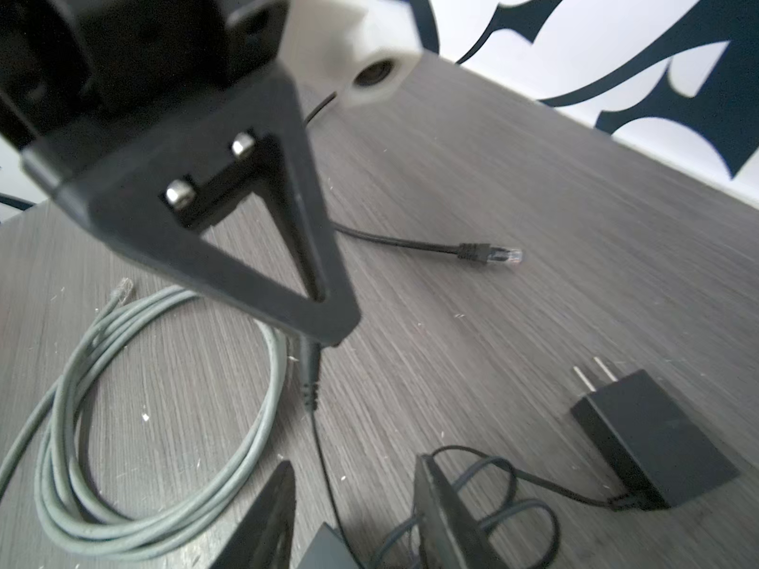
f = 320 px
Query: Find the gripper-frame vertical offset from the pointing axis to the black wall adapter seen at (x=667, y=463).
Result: 1.7 inches down
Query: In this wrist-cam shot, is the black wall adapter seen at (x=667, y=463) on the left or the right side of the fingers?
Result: right
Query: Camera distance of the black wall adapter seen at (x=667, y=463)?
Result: ~5.6 inches
